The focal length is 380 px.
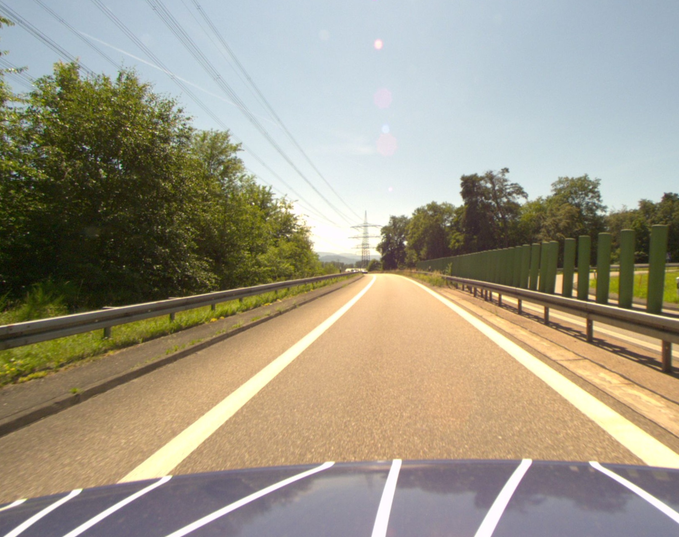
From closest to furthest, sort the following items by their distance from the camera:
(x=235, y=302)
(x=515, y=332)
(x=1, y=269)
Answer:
(x=515, y=332) < (x=235, y=302) < (x=1, y=269)

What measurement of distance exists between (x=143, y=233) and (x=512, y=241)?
59689 mm

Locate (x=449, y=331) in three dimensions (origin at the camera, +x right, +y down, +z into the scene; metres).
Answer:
(2.74, 1.53, 9.01)

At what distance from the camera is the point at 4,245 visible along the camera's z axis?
42.0 ft

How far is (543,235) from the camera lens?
54.1 metres

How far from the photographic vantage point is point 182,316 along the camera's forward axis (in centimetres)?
920

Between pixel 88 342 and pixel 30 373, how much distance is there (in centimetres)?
110

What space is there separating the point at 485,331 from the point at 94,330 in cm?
779

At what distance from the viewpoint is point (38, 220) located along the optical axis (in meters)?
16.5

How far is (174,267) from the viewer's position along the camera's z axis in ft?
53.0

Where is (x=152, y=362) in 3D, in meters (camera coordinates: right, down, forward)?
(-3.04, 1.57, 7.01)

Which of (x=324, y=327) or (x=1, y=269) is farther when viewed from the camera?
(x=1, y=269)

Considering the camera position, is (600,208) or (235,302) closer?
(235,302)

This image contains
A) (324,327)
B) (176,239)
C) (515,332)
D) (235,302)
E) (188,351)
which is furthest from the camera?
(176,239)

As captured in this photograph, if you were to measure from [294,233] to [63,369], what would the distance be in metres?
35.3

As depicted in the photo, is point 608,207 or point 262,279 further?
point 608,207

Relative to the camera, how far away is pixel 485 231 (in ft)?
181

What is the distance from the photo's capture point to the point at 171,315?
883cm

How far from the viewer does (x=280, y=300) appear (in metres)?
16.4

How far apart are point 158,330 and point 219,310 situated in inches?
164

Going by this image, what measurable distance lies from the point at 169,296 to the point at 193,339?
27.3 feet

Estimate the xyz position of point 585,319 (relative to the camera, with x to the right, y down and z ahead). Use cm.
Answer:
(438, 90, 618)

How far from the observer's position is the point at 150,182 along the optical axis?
14527 millimetres
